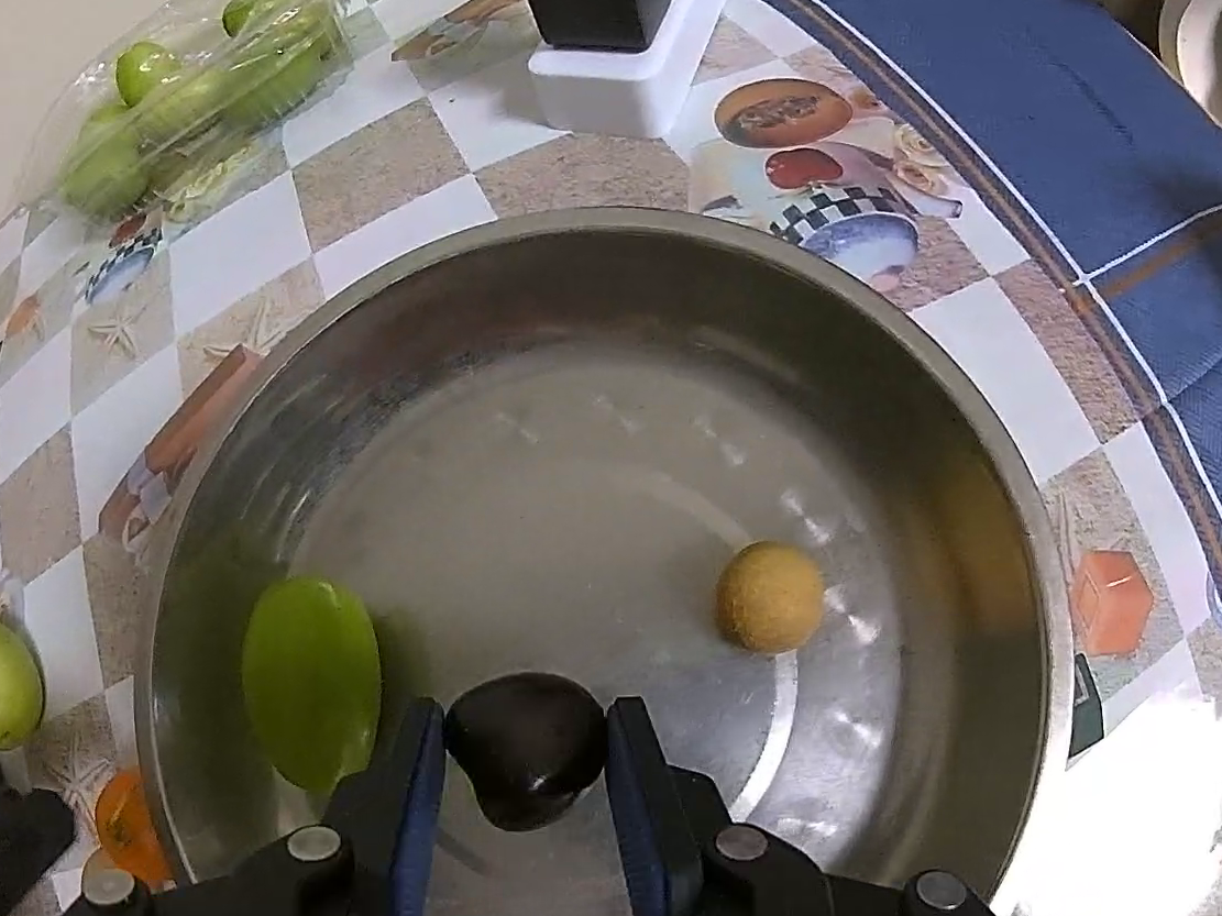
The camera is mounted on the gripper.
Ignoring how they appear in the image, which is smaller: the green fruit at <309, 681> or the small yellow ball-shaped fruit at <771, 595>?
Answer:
The small yellow ball-shaped fruit.
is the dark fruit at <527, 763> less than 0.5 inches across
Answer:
No.
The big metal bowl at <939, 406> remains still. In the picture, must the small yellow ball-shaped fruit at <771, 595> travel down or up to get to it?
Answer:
Up.
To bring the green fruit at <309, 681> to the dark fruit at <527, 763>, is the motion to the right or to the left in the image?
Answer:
Right.
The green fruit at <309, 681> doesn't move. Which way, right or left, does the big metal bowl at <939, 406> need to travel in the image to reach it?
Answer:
Left.
